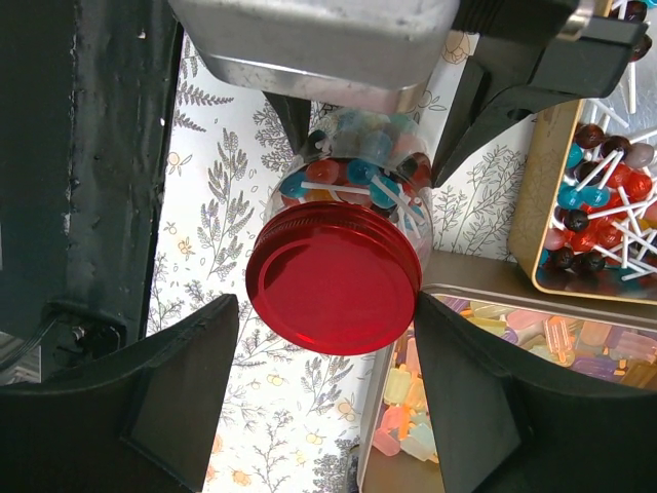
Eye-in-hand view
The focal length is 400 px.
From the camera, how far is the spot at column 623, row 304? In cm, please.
~22.2 cm.
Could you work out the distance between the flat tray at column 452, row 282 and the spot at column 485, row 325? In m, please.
~0.070 m.
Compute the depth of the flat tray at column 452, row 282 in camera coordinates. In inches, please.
~8.9 in.
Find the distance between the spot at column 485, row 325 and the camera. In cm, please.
~27.6 cm.
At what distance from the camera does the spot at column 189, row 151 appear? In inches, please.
~10.5 in.
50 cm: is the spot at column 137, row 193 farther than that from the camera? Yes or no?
No.
